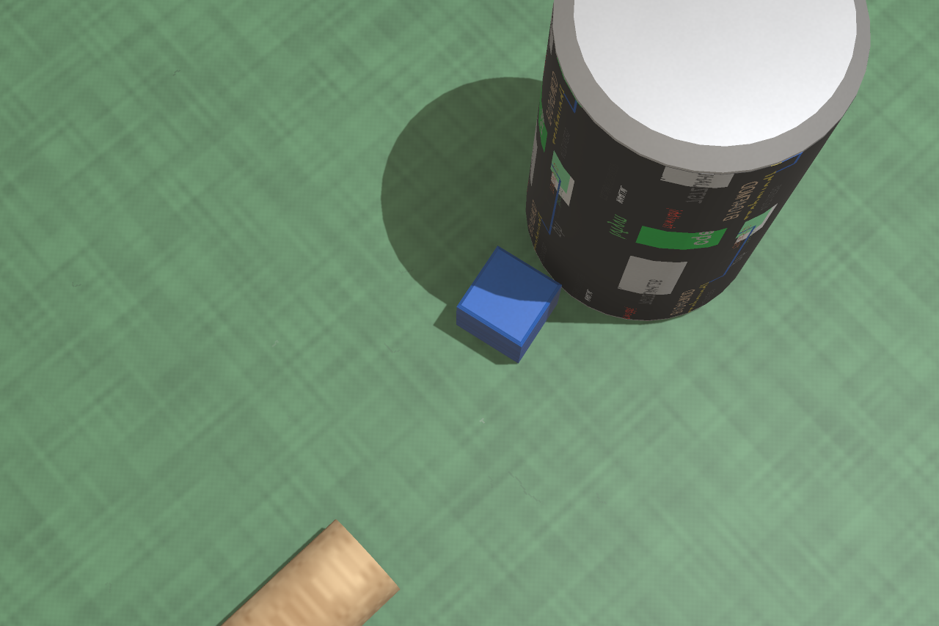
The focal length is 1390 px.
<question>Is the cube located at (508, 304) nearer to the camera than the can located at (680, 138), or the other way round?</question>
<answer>can</answer>
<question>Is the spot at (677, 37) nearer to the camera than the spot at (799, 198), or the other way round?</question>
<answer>spot at (677, 37)</answer>
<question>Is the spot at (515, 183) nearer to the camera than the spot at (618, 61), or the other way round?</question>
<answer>spot at (618, 61)</answer>
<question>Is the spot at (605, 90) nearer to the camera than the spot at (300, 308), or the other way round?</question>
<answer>spot at (605, 90)</answer>
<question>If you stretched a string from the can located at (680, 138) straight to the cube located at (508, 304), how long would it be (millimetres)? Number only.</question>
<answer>106</answer>
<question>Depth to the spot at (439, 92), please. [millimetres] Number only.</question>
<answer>412</answer>
